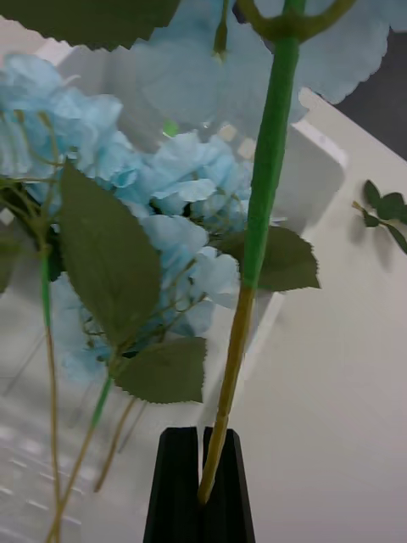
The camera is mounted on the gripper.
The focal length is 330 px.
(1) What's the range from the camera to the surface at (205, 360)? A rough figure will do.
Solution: 0.33 meters
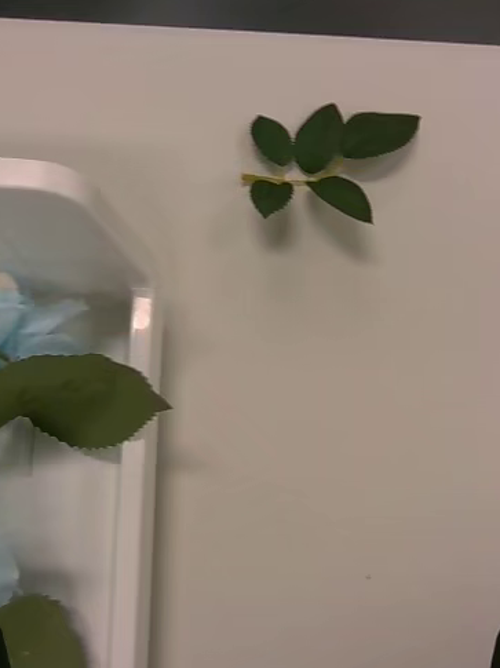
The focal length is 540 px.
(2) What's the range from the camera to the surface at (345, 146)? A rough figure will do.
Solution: 0.39 meters
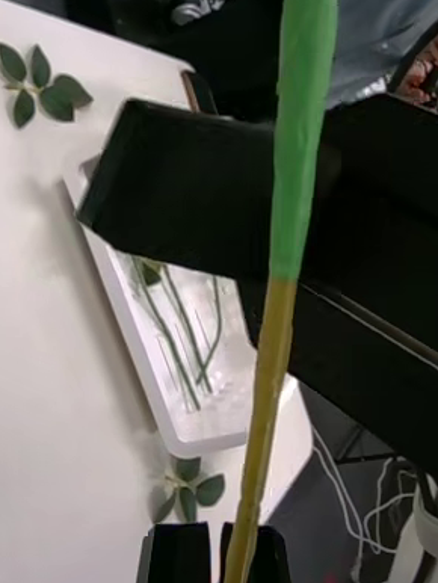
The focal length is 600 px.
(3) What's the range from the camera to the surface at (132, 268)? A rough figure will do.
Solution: 0.71 meters
